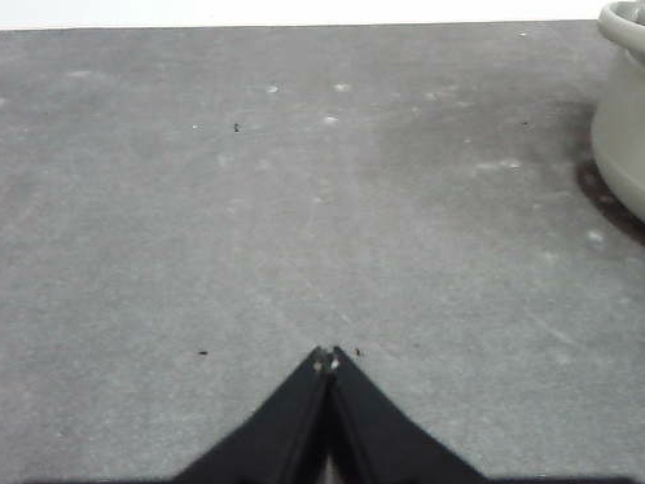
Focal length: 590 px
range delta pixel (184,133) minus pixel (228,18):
-23.5 cm.
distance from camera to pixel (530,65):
58.1 cm.
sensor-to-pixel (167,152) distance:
43.2 cm.
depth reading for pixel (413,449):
8.6 cm.
